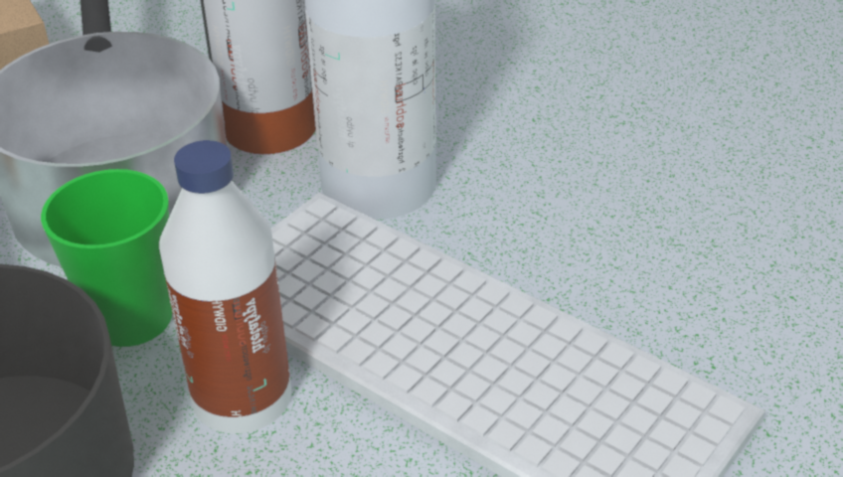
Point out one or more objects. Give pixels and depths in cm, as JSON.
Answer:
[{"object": "pot", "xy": [99, 115], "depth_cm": 95.7}, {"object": "keyboard", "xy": [490, 360], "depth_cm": 75.9}]

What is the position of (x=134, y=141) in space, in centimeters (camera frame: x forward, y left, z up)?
(96.5, 22.9, 7.7)

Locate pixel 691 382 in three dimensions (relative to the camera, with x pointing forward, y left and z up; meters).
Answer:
(0.747, -0.167, -0.089)

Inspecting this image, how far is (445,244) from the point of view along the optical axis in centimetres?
87.0

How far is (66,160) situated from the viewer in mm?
947

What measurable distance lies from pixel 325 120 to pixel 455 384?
0.222 metres

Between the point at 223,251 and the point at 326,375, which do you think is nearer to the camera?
the point at 223,251

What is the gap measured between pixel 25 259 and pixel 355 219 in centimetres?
23.7

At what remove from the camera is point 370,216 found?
89.1 centimetres

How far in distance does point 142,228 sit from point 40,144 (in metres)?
0.183

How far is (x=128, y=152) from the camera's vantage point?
954mm

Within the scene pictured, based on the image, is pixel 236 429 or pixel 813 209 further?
pixel 813 209

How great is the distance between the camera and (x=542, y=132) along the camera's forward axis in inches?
38.30

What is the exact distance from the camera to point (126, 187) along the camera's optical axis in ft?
2.585

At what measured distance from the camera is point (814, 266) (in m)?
0.846

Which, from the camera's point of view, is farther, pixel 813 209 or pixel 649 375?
pixel 813 209

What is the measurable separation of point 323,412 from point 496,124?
33.0cm

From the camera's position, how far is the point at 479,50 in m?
1.069
